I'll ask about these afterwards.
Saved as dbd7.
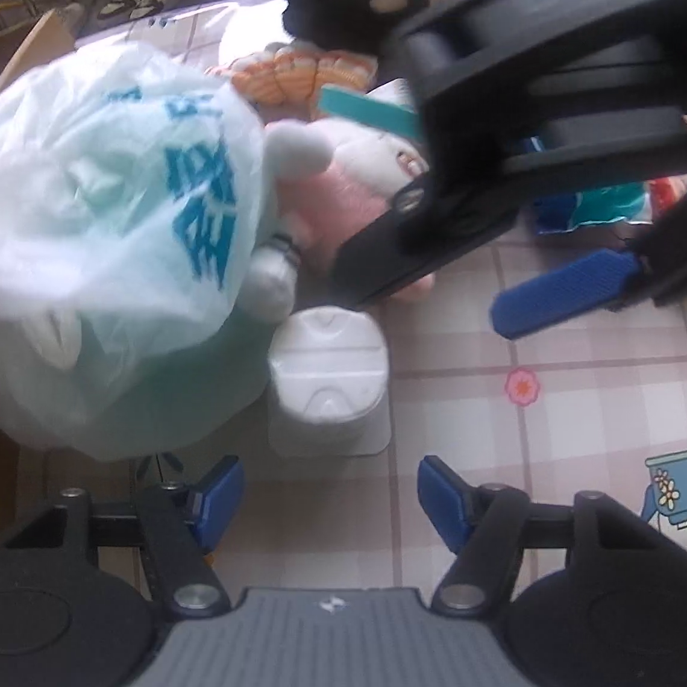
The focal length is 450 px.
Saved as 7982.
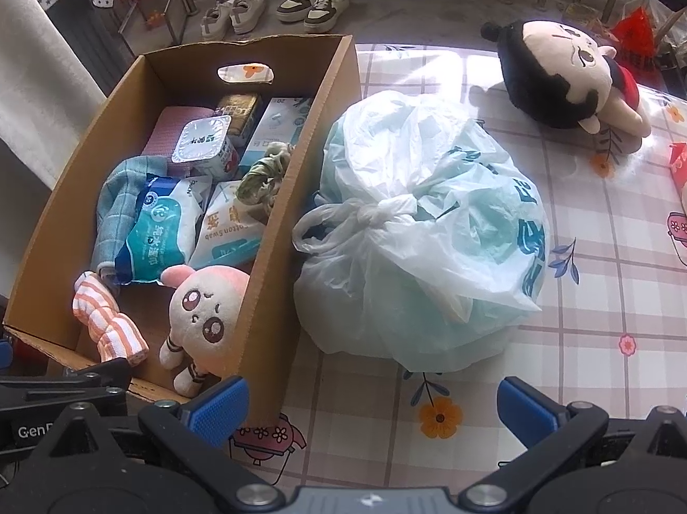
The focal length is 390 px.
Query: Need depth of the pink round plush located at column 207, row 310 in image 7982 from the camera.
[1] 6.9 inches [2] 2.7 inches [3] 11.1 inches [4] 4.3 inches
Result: 3
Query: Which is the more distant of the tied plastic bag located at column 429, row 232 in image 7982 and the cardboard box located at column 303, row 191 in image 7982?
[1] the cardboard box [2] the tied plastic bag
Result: 1
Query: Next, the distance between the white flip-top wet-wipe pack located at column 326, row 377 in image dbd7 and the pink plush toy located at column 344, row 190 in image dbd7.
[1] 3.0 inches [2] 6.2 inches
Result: 1
